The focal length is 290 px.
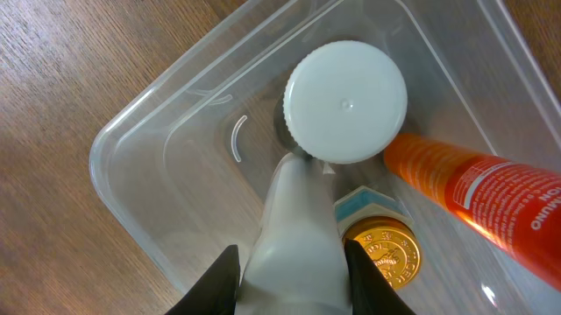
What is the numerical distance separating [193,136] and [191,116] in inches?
0.54

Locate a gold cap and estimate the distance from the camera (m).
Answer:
(381, 249), 0.138 m

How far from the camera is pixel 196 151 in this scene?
0.195 metres

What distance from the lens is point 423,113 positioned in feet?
0.583

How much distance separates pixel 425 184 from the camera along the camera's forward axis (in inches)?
5.09

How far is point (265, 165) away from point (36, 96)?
167 mm

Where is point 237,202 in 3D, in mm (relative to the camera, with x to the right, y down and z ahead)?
(-29, 33, 201)

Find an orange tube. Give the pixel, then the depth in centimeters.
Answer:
(474, 189), 9.6 centimeters

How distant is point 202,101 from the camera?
7.38 inches

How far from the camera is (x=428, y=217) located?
0.628 feet

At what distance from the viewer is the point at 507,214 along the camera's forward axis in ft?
0.265

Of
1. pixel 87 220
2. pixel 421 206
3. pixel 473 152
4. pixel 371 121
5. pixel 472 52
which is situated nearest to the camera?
pixel 371 121

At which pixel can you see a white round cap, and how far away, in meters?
[345, 100], 0.070 meters

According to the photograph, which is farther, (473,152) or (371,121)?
(473,152)

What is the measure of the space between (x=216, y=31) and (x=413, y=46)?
121 millimetres

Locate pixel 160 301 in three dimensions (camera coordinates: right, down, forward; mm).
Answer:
(-94, 117, 227)

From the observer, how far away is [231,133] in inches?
7.50

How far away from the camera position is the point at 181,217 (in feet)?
0.682

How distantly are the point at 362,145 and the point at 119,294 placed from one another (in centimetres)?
24.5

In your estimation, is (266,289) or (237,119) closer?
(266,289)
